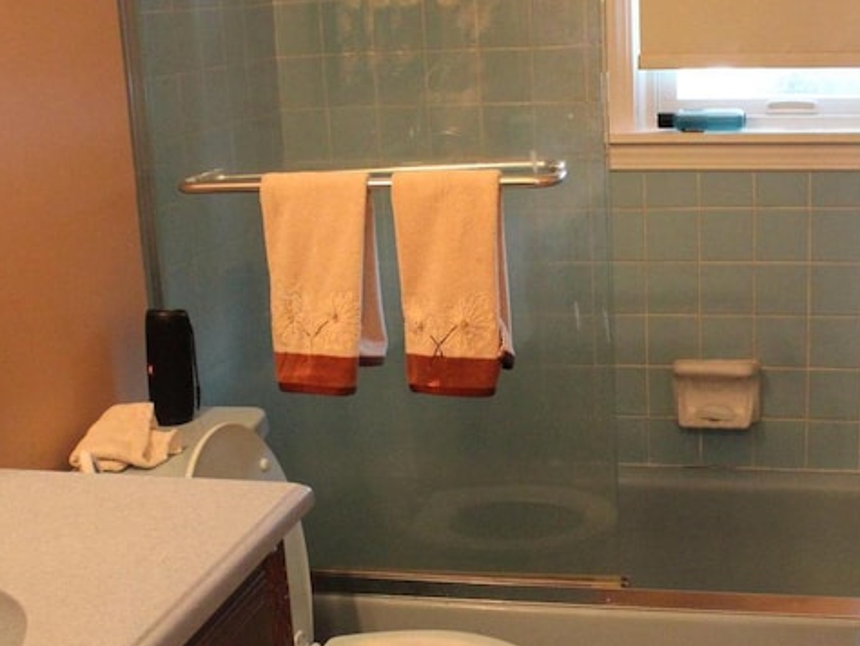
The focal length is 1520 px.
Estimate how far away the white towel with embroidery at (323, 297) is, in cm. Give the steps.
Edges: (314, 172), (334, 397)
True size ≈ 37.2 cm
Apparent size = √((334 - 314)² + (397 - 172)²) = 226 px
Depth = focal length · true size / apparent size = 1520 · 37.2 / 226 = 250.2 cm
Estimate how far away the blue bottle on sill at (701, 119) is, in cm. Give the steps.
Edges: (656, 121), (746, 121)
True size ≈ 18.7 cm
Apparent size = 746 - 656 = 90 px
Depth = focal length · true size / apparent size = 1520 · 18.7 / 90 = 315.8 cm
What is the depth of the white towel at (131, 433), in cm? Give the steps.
Edges: (69, 455), (180, 447)
True size ≈ 16.7 cm
Apparent size = √((180 - 69)² + (455 - 447)²) = 111 px
Depth = focal length · true size / apparent size = 1520 · 16.7 / 111 = 228.7 cm
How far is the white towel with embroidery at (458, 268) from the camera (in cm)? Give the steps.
Edges: (444, 168), (458, 397)
True size ≈ 36.8 cm
Apparent size = √((458 - 444)² + (397 - 168)²) = 229 px
Depth = focal length · true size / apparent size = 1520 · 36.8 / 229 = 244.3 cm
